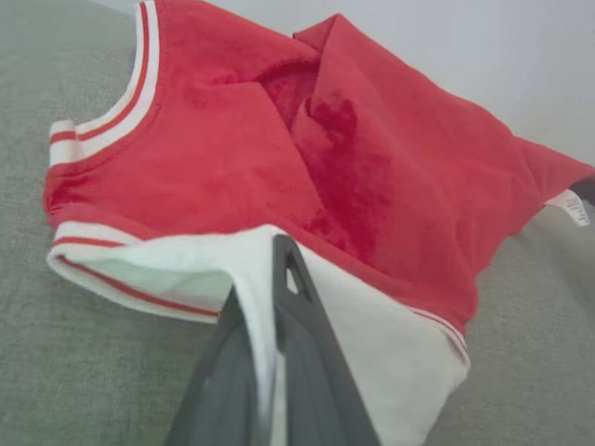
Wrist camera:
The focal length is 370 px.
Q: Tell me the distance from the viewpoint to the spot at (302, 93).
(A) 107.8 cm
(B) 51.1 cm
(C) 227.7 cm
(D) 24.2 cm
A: (D)
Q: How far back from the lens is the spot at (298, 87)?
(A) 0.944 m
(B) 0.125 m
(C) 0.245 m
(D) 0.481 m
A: (C)
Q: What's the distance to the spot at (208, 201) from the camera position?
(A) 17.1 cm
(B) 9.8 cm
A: (A)
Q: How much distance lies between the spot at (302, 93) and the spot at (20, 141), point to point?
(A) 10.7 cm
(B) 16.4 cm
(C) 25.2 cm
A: (B)
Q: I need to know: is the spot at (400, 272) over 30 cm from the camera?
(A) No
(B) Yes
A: (A)
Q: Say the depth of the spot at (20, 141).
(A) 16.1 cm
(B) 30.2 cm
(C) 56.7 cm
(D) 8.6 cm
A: (A)
